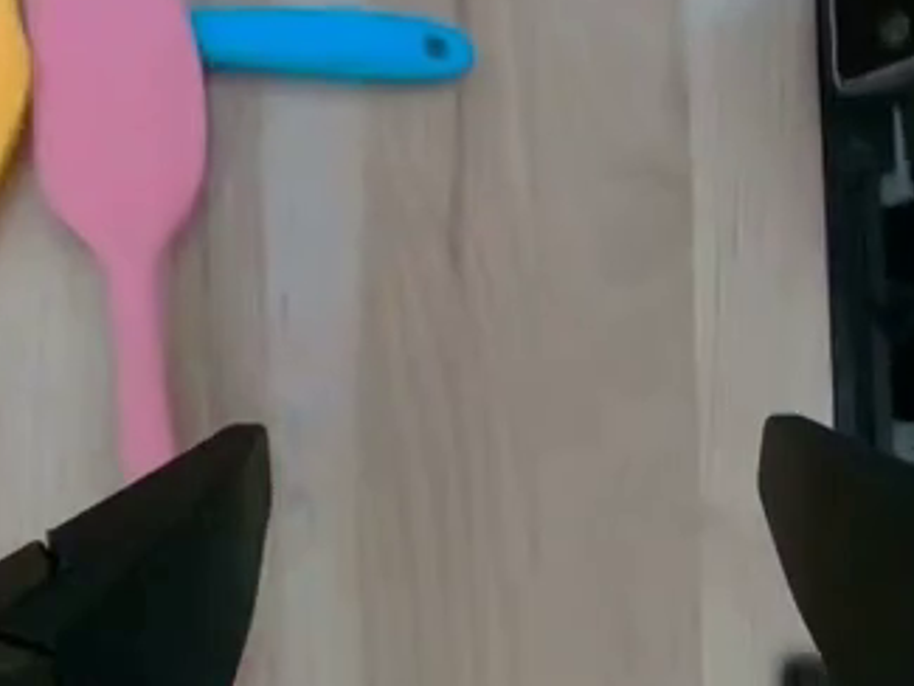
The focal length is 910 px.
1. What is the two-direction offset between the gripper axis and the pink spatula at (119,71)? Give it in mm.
80 mm to the left / 31 mm up
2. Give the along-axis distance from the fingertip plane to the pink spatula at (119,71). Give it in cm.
11.6 cm
